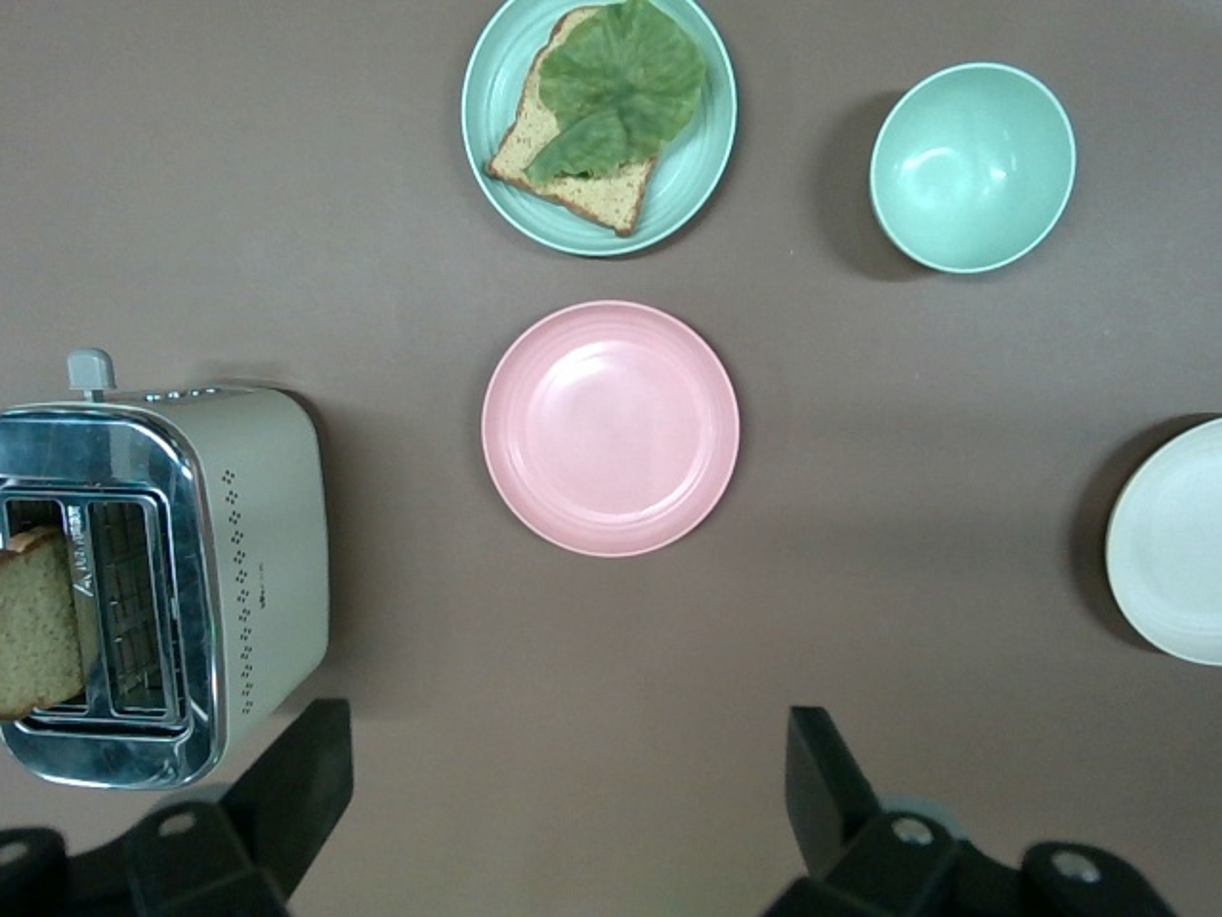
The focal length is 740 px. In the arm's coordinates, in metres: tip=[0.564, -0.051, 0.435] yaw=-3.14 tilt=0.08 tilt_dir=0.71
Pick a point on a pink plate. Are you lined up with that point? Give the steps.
Pink plate: at (608, 405)
Where the gripper would land: (636, 469)
Offset right in the picture: about -0.022 m
Offset up in the picture: about 0.051 m
Picture right, in the arm's axes = (cos(yaw), sin(yaw)) = (cos(-3.14), sin(-3.14)) = (-1.000, -0.002)
Picture up, in the arm's axes = (-sin(yaw), cos(yaw)) = (0.002, -1.000)
Move = offset right * picture right + offset up * picture up = -0.022 * (-1.000, -0.002) + 0.051 * (0.002, -1.000) = (0.022, -0.051) m
Goal = tip + move = (0.564, -0.051) + (0.022, -0.051) = (0.586, -0.102) m
Distance to move = sqrt(0.022^2 + (-0.051)^2) = 0.056 m
Lined up (within 0.02 m)? 0.056 >= 0.02, so no
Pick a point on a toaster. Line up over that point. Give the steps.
Toaster: at (184, 495)
Where the gripper would land: (636, 469)
Offset right in the picture: about -0.262 m
Offset up in the picture: about 0.012 m (as if seen from straight overhead; perspective puts the point's pixel below the landing spot)
Picture right, in the arm's axes = (cos(yaw), sin(yaw)) = (cos(-3.14), sin(-3.14)) = (-1.000, -0.002)
Picture up, in the arm's axes = (-sin(yaw), cos(yaw)) = (0.002, -1.000)
Move = offset right * picture right + offset up * picture up = -0.262 * (-1.000, -0.002) + 0.012 * (0.002, -1.000) = (0.262, -0.011) m
Goal = tip + move = (0.564, -0.051) + (0.262, -0.011) = (0.826, -0.062) m
Distance to move = sqrt(0.262^2 + (-0.011)^2) = 0.262 m
Lined up before moving (within 0.02 m)? 0.262 >= 0.02, so no
